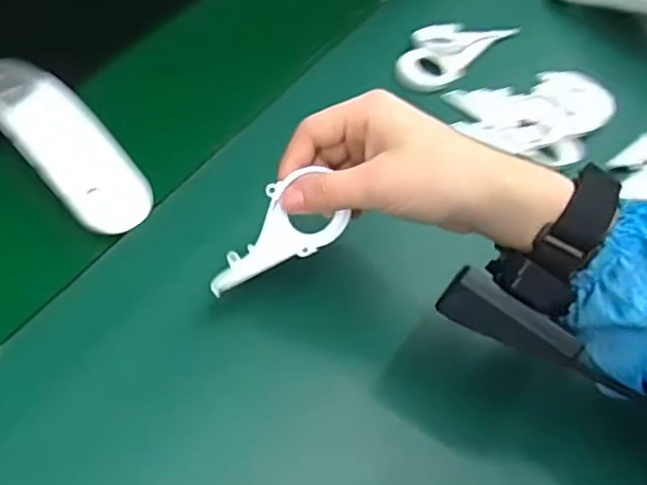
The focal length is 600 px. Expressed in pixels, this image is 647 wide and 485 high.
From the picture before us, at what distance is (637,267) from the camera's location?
31.9 cm

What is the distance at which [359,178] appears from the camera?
1.098 feet

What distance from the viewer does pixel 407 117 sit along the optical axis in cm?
33.7

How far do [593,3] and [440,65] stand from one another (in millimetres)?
166

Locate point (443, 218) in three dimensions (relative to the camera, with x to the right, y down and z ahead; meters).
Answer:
(0.060, -0.010, 0.339)

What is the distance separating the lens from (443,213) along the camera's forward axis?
337 mm

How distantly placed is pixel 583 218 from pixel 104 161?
0.306 metres

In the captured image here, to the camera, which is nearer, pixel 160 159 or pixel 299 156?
pixel 299 156

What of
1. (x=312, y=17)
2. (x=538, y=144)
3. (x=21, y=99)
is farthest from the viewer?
(x=312, y=17)

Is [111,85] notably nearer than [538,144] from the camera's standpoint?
No

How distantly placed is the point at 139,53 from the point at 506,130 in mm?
570

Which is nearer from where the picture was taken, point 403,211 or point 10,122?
point 403,211

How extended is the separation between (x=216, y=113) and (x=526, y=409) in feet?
2.166

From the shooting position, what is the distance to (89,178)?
0.421 meters

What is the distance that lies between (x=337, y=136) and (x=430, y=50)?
0.267 meters

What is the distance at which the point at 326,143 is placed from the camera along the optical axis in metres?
0.355

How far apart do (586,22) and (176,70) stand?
1.680 ft

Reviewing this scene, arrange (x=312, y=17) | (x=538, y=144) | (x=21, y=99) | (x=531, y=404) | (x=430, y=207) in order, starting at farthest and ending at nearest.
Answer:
1. (x=312, y=17)
2. (x=538, y=144)
3. (x=21, y=99)
4. (x=531, y=404)
5. (x=430, y=207)

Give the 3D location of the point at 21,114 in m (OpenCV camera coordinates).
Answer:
(-0.216, -0.091, 0.414)

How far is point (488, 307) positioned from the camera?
33.2cm

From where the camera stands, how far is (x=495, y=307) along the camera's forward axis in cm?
33.0

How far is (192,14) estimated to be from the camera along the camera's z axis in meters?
0.870

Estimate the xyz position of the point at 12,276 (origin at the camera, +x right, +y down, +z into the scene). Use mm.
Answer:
(-253, 26, 454)
